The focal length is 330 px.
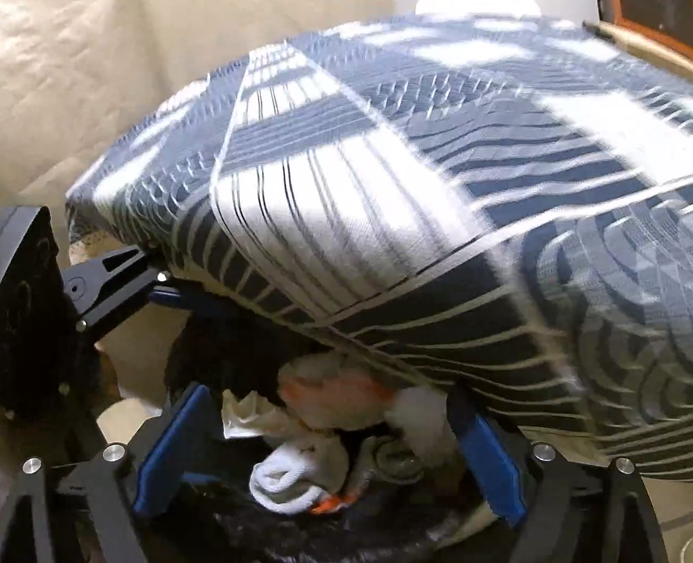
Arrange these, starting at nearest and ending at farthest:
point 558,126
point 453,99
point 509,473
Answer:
point 509,473
point 558,126
point 453,99

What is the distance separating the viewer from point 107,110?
0.40 m

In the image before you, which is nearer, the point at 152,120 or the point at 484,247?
the point at 484,247

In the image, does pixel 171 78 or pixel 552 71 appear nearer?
pixel 552 71

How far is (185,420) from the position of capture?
0.09 metres

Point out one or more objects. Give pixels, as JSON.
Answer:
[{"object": "black bag", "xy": [331, 537]}, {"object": "rolled white wad", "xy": [294, 480]}]

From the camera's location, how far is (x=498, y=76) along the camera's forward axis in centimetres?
14.0

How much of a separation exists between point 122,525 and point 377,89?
20.2 centimetres

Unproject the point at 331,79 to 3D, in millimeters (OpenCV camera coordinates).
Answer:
(-8, -139, 194)

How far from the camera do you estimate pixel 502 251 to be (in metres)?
0.08

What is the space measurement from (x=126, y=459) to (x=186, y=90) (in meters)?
0.57

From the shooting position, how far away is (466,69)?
0.505 feet

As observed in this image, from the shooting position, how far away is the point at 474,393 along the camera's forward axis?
104 mm

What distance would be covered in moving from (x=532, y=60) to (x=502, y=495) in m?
0.24

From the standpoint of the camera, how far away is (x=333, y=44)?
325mm

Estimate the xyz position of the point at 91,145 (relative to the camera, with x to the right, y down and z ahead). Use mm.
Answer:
(-438, -248, 405)

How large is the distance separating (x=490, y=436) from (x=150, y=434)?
10.0 centimetres

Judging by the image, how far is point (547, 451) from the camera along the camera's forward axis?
7.0cm
